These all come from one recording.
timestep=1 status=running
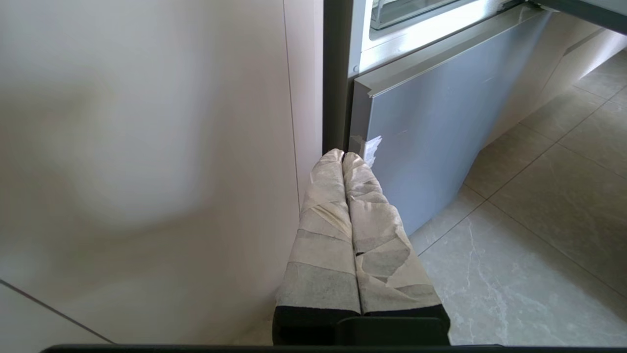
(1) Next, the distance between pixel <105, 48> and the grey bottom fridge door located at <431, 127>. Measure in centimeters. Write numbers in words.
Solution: Sixty-two centimetres
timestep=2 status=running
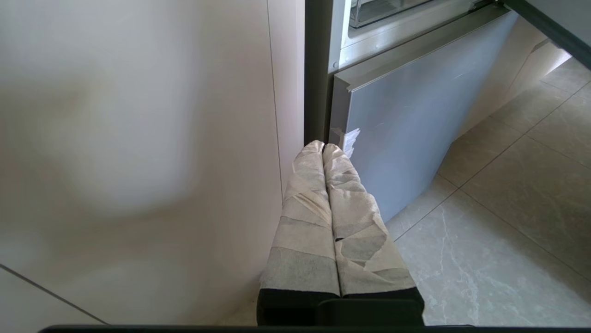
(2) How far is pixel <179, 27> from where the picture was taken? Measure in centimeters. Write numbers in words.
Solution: Thirty-six centimetres
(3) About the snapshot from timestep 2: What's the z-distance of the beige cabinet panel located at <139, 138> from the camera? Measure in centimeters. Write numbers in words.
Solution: Forty-two centimetres
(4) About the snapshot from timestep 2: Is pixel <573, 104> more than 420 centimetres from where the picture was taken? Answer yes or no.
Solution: No
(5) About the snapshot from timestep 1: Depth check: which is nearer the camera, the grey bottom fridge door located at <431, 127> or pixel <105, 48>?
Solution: Pixel <105, 48>
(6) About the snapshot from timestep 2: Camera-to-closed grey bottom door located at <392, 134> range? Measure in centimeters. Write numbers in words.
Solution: Seventy-three centimetres
